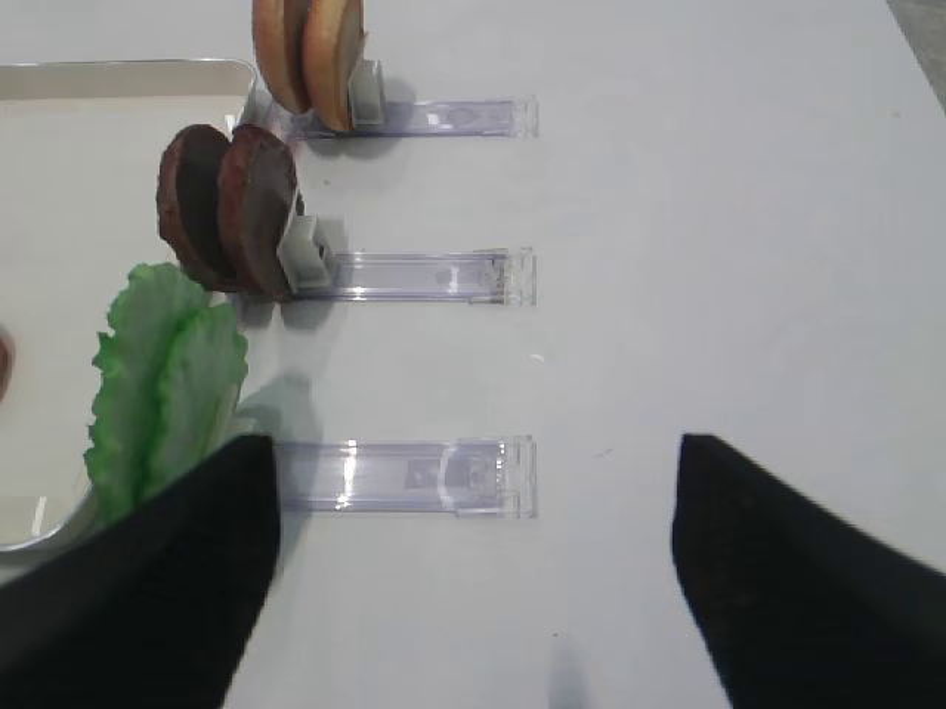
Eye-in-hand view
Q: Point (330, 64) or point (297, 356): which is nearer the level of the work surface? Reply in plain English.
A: It's point (297, 356).
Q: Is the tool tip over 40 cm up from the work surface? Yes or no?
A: no
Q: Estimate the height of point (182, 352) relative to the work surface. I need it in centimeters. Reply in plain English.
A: It's 9.8 cm up.
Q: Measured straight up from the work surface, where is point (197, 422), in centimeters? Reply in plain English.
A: Its height is 6.8 cm.
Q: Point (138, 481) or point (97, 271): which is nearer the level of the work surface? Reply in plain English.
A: It's point (97, 271).
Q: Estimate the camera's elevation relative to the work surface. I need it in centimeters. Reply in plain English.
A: The camera is at 32.1 cm.
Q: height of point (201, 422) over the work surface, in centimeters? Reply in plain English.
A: It's 6.5 cm up.
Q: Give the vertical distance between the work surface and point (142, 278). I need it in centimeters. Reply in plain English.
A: It's 12.1 cm up.
